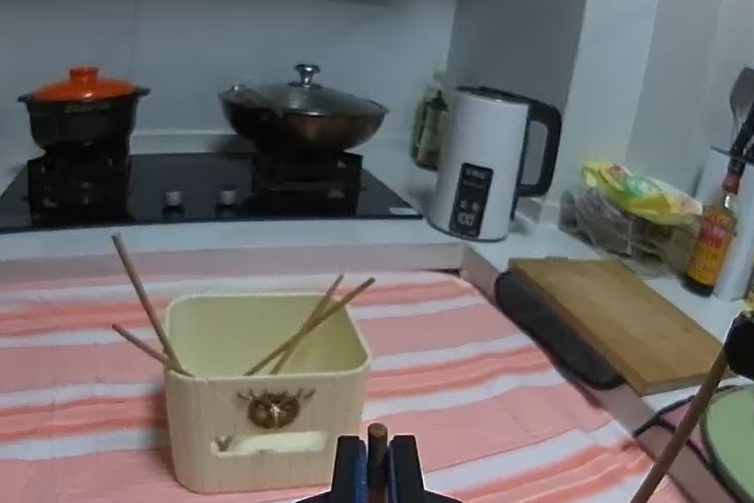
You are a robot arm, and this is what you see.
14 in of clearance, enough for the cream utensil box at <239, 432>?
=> yes
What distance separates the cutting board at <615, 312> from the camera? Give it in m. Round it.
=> Approximately 0.69 m.
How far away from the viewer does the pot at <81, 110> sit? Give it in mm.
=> 782 mm or so.
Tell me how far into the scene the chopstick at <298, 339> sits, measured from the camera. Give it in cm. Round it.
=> 50 cm from the camera.
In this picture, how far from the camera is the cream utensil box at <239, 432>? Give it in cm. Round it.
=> The depth is 41 cm.
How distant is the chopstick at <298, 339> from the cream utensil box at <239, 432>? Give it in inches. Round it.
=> approx 5 in
